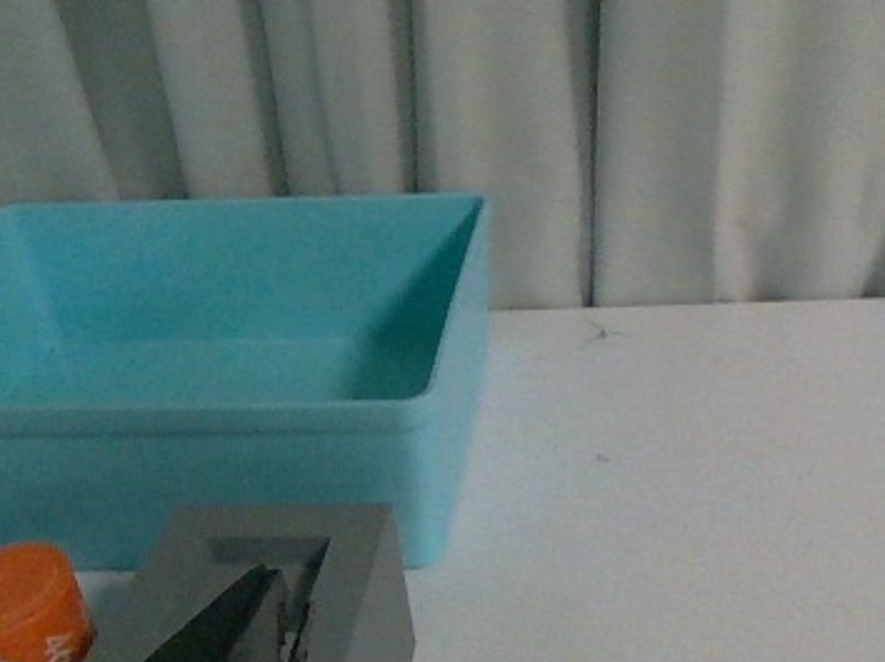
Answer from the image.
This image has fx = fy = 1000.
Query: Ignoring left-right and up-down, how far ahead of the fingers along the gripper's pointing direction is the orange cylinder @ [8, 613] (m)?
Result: 0.183
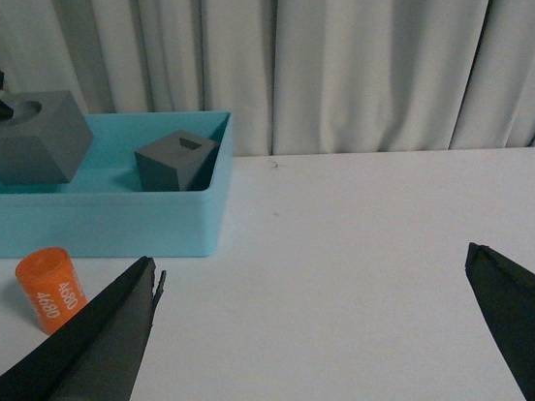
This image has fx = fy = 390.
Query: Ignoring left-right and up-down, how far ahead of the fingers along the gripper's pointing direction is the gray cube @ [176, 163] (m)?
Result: 0.379
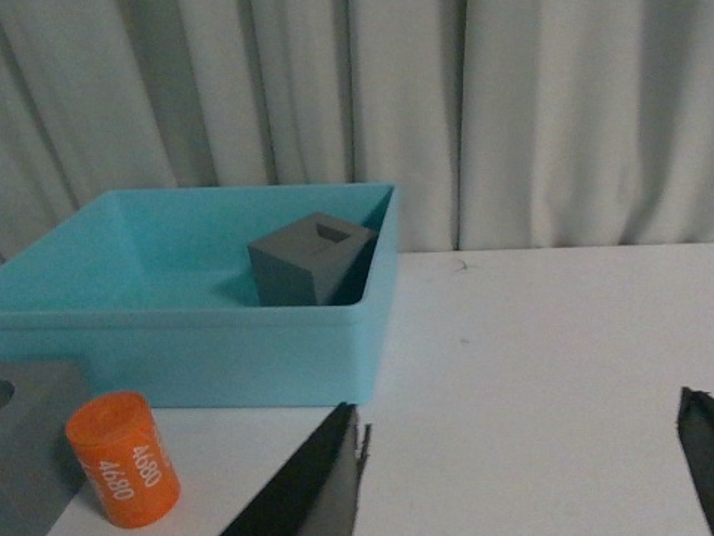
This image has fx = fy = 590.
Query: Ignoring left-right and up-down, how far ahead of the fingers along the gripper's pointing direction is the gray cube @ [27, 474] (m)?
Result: 0.184
